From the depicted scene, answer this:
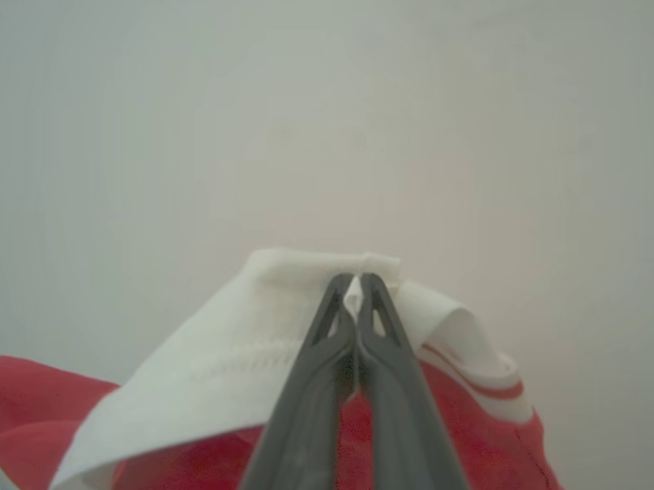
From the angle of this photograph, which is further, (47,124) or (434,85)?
(47,124)

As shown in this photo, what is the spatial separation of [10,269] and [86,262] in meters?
0.17

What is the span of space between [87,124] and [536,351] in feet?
1.82

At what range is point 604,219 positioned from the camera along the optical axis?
0.26 metres

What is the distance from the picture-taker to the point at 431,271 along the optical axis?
34.1 centimetres

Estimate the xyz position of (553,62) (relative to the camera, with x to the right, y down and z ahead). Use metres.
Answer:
(0.159, -0.129, 0.262)

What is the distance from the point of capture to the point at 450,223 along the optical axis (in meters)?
0.32

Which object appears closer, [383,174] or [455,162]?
[455,162]

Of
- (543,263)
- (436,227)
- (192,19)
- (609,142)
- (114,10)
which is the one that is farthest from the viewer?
(114,10)

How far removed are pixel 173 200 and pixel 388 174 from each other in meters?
0.26

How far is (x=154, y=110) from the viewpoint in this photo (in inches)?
18.02

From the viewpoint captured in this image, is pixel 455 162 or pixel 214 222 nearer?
pixel 455 162

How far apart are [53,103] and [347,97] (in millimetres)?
409

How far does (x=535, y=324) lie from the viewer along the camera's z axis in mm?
303

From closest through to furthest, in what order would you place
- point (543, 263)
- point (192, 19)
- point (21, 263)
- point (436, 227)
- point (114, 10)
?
point (543, 263) → point (436, 227) → point (192, 19) → point (114, 10) → point (21, 263)

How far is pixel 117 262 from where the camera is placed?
1.765 ft

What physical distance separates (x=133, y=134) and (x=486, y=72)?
0.39m

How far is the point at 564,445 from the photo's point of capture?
310 millimetres

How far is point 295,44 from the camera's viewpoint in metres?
0.36

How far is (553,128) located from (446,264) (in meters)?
0.13

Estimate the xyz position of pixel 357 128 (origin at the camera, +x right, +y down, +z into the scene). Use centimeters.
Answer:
(2.7, -10.3, 34.9)

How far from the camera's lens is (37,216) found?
58.8 cm

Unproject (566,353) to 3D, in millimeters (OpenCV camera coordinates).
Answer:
(189, 86, 295)
